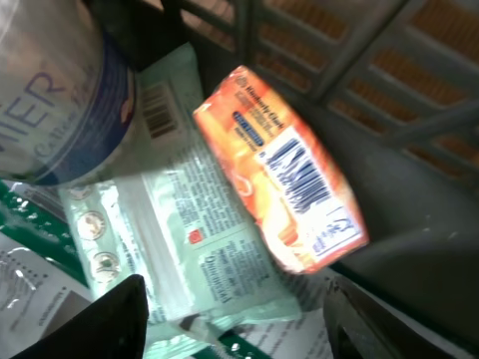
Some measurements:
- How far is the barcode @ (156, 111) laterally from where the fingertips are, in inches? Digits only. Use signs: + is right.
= -1.3
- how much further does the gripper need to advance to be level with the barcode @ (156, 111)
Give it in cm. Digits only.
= 7.4
